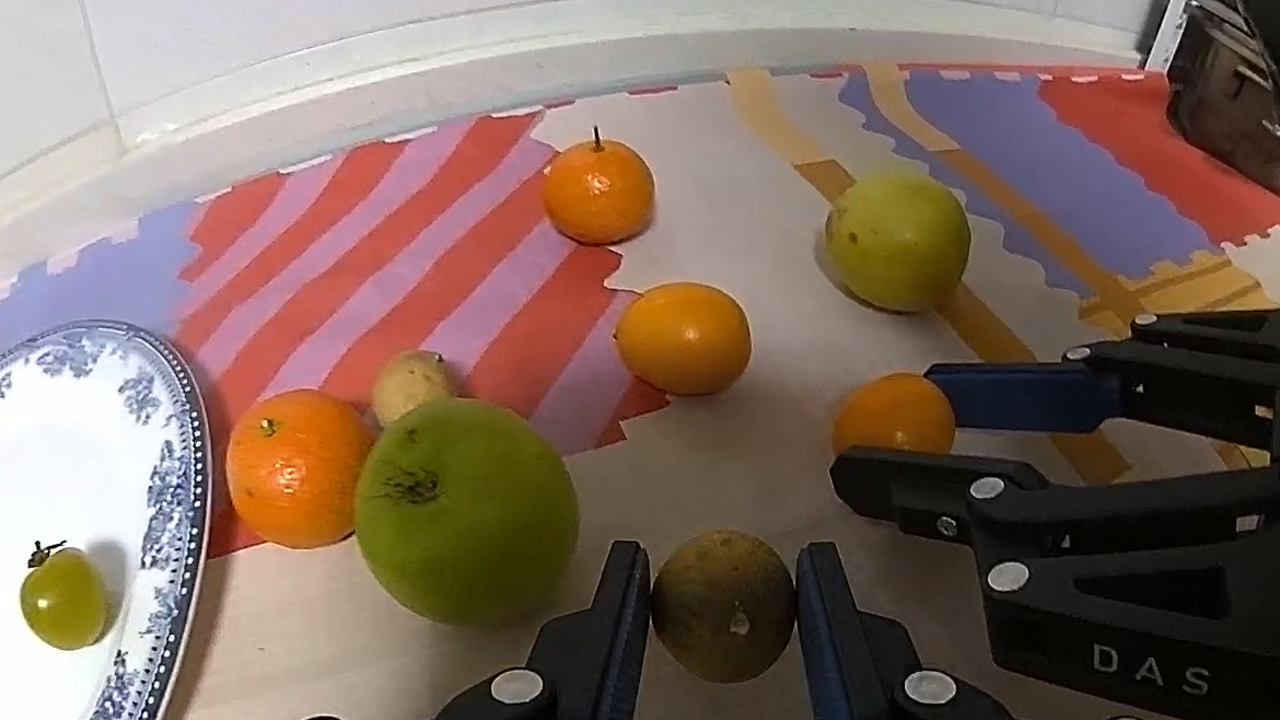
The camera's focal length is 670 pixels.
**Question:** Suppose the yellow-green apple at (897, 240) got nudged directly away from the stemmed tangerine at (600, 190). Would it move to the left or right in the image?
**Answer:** Right.

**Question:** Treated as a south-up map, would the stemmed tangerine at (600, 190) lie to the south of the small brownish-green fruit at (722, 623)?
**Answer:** Yes.

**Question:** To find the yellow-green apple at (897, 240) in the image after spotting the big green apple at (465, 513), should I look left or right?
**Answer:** Right.

